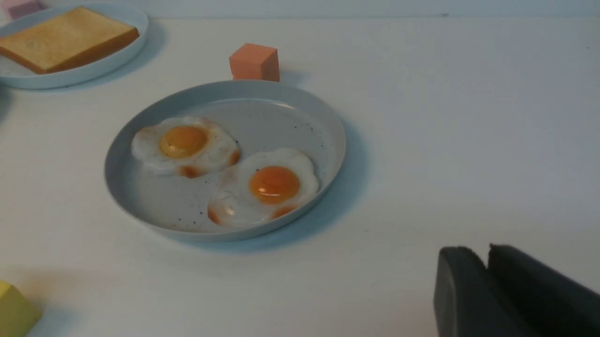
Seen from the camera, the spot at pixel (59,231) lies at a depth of 11.9 inches.
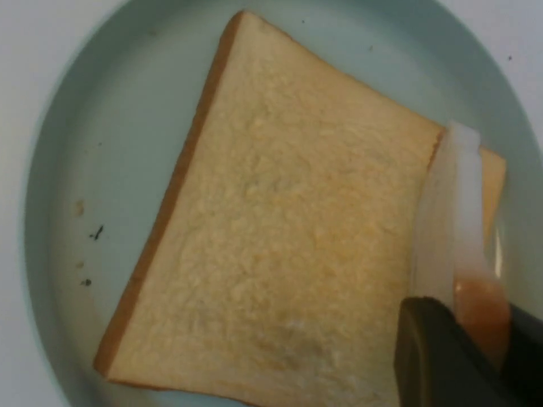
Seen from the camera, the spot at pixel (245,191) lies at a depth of 6.1 inches.
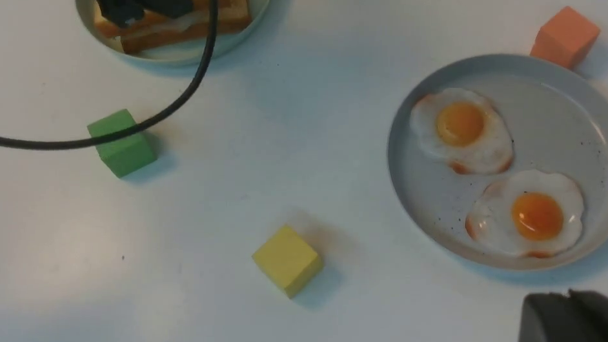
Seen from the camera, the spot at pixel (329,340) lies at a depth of 16.4 inches.
